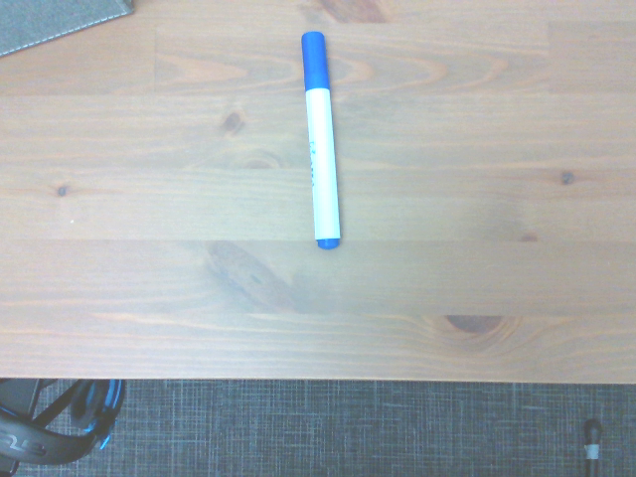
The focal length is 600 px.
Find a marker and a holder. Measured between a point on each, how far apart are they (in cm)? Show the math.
Marker: pixel (320, 139), depth: about 36.9 cm
Holder: pixel (60, 20), depth: about 38.0 cm
Offset across the image: about 18.0 cm
Depth offset = 38.0 - 36.9 = 1.1 cm
Total distance = sqrt(offset across the image^2 + depth offset^2) = sqrt(18.0^2 + 1.1^2) = 18.0 cm
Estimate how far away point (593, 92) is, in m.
0.380
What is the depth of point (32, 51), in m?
0.393
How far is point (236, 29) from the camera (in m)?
0.389
